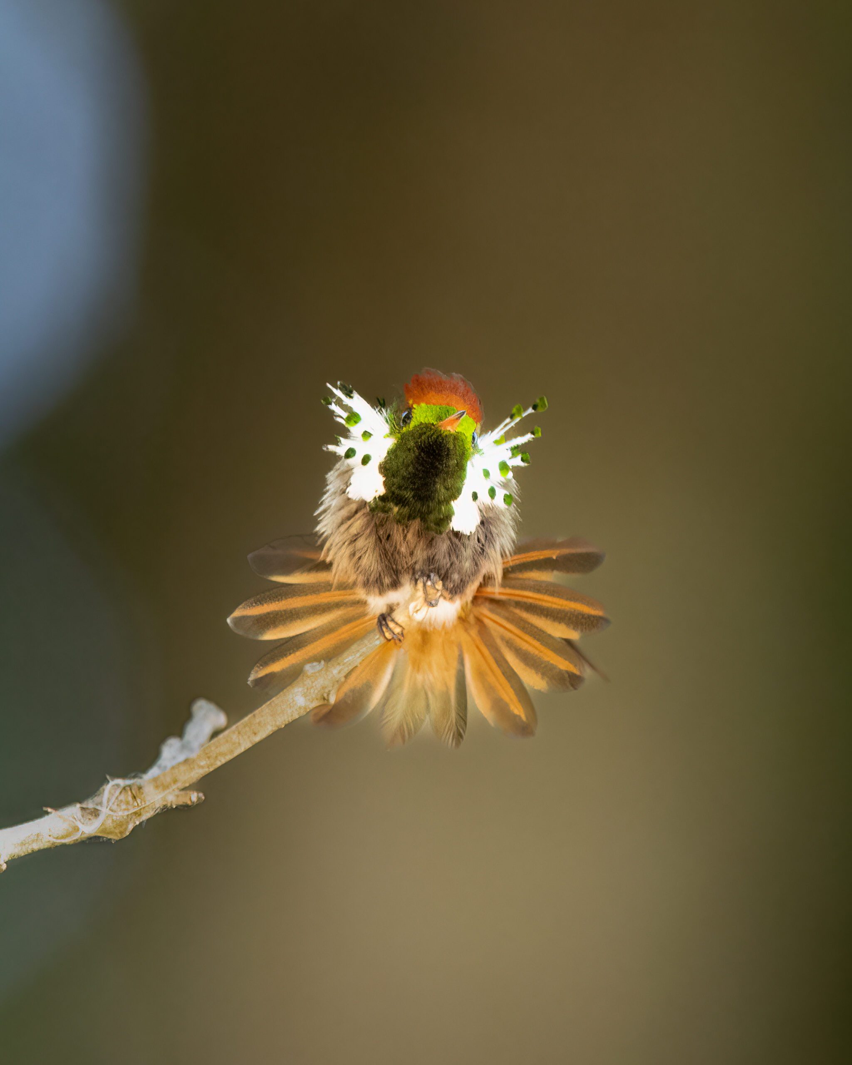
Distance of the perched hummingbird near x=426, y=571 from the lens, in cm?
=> approximately 11.5 centimeters
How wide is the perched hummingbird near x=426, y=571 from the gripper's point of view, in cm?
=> approximately 5.3 centimeters
